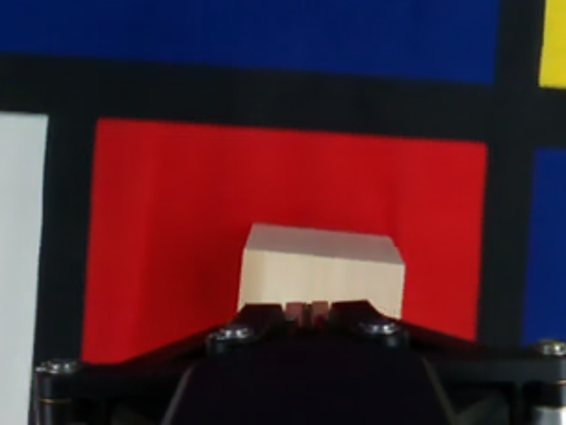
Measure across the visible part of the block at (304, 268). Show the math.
Real span ≈ 6.0 cm
Opposite edges: (241, 264), (402, 276)
Span in the image = √((402 − 241)² + (276 − 264)²) = 161 px
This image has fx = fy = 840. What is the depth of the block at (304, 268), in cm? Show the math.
Distance = focal length × real span ÷ span in the image = 840 × 6.0 ÷ 161 = 31.3 cm
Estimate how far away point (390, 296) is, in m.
0.313
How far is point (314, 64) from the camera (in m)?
0.370
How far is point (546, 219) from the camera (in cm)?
37.4
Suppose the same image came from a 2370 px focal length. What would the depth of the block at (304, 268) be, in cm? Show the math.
Distance = focal length × real span ÷ span in the image = 2370 × 6.0 ÷ 161 = 88.3 cm
